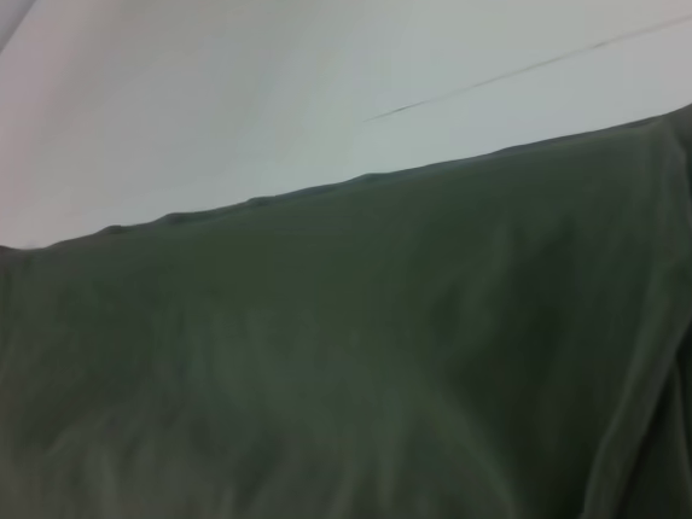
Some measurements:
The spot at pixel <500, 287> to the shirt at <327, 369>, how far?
3.4 inches

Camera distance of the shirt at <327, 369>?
13.1 inches

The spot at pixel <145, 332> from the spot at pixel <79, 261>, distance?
5.2 inches

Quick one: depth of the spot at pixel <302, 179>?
17.3 inches

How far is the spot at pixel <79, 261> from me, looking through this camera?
21.1 inches

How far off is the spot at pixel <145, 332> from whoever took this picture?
17.1 inches

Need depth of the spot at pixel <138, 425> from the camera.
15.3 inches

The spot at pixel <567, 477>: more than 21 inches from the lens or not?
No

